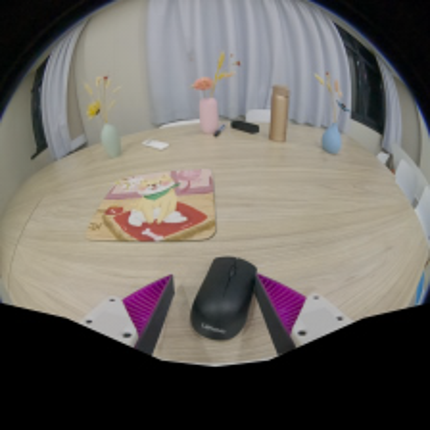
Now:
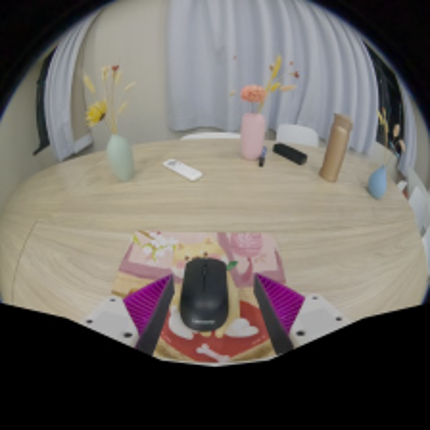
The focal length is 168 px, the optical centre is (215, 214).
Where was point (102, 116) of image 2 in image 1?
[98, 111]
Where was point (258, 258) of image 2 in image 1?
[195, 181]
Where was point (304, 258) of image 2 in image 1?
[234, 181]
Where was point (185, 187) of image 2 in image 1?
[155, 153]
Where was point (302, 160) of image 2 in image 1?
[254, 130]
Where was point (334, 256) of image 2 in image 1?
[265, 181]
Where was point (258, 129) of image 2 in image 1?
[211, 109]
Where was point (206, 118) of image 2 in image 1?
[183, 111]
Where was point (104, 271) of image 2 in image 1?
[94, 203]
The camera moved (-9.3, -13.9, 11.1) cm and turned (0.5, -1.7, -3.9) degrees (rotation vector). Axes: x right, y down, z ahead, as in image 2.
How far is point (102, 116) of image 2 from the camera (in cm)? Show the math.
In image 1: (98, 111)
Lens distortion: too large to triangulate
Depth by eye ≈ 28.2 cm
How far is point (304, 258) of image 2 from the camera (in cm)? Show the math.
In image 1: (234, 181)
Lens distortion: too large to triangulate
Depth by eye ≈ 24.7 cm
